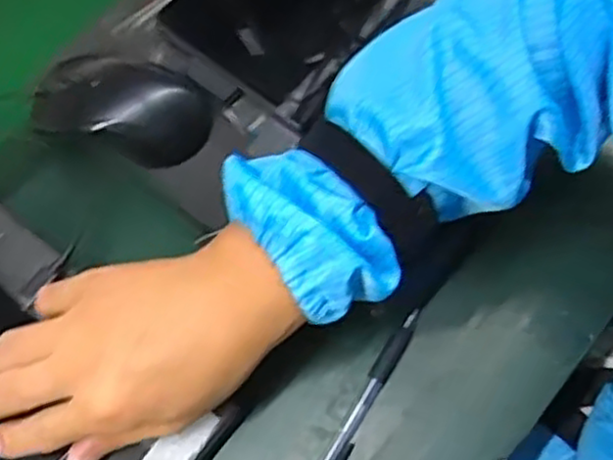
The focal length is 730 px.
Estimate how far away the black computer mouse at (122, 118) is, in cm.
46.1
